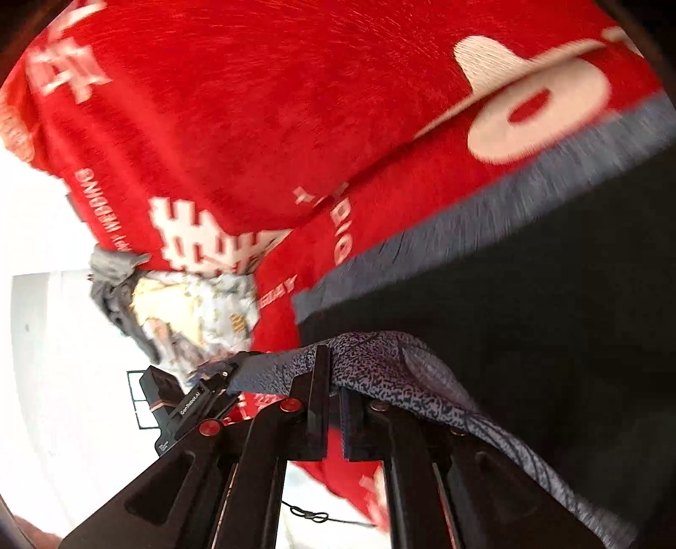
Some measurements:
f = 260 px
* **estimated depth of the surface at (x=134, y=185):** 323 mm
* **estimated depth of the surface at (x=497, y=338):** 143 mm
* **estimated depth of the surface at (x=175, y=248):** 550 mm
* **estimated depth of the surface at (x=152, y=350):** 689 mm
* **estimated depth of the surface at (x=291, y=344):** 484 mm
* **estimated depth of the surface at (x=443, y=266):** 187 mm
